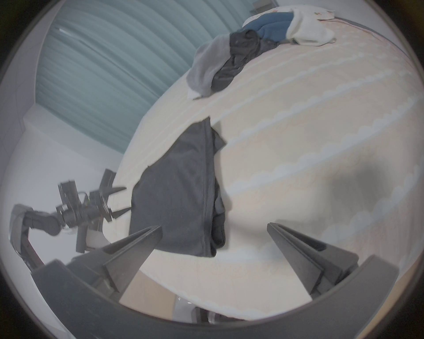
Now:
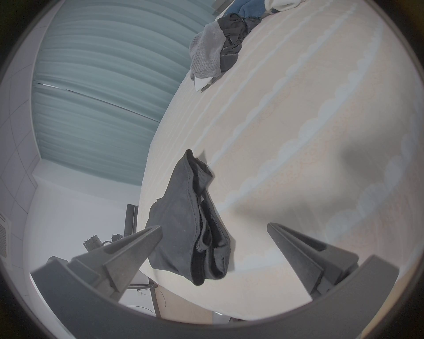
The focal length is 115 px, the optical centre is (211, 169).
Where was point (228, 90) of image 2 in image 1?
[204, 117]
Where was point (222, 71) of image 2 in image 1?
[212, 91]
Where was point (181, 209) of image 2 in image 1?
[143, 200]
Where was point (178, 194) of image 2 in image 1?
[144, 188]
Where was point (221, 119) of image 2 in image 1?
hidden
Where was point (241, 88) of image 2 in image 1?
[211, 123]
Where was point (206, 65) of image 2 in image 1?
[198, 82]
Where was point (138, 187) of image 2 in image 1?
[121, 154]
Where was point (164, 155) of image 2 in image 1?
[148, 141]
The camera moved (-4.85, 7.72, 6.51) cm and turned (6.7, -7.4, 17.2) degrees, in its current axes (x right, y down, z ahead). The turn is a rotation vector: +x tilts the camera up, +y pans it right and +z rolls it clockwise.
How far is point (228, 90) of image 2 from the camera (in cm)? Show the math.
In image 1: (204, 117)
Lens distortion: too large to triangulate
Depth by eye: about 20.8 cm
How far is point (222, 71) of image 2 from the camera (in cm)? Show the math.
In image 1: (212, 91)
Lens distortion: too large to triangulate
Depth by eye: about 24.8 cm
